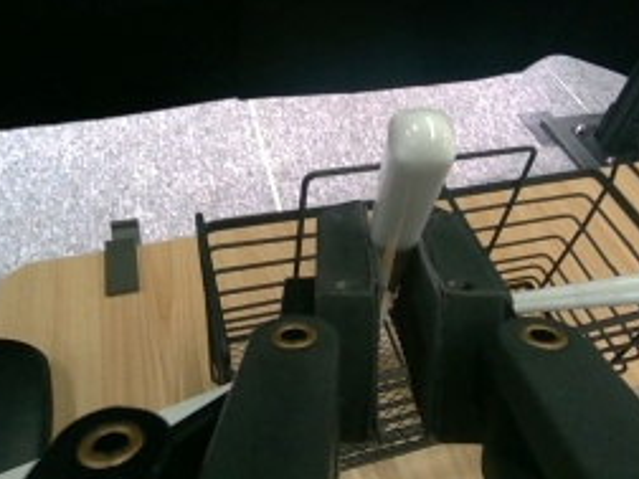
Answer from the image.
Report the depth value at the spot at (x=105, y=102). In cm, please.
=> About 110.6 centimeters
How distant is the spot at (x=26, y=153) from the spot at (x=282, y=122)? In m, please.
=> About 0.631 meters
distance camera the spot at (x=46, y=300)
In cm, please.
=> About 34.8 centimeters
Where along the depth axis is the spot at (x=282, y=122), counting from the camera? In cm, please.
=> About 147.7 centimeters
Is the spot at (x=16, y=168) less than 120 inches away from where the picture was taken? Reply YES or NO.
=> YES
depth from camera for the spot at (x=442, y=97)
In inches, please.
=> About 63.6 inches
